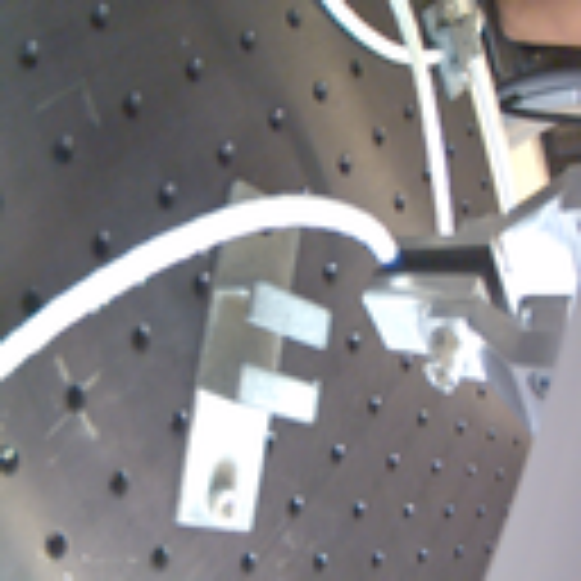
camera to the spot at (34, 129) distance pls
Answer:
~12.4 centimetres
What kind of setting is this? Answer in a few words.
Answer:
A workbench in a lab or workshop
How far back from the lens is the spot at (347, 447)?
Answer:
~19.2 centimetres
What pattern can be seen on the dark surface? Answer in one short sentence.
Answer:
It has a regular grid of small round holes.
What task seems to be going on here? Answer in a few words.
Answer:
Possibly routing or fastening a cable
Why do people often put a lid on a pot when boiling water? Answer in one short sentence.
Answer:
The lid keeps heat in, so the water boils sooner.
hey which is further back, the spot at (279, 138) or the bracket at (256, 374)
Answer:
the spot at (279, 138)
